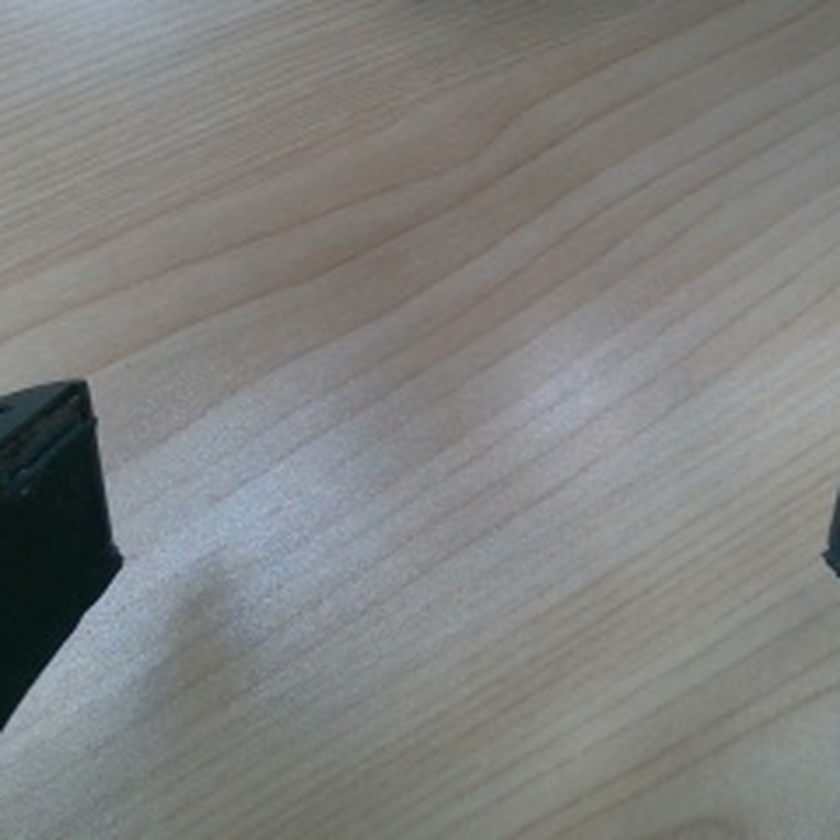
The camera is 12.2cm above the table.
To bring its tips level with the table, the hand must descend 2.0cm.
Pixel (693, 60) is 0.0cm above the table.
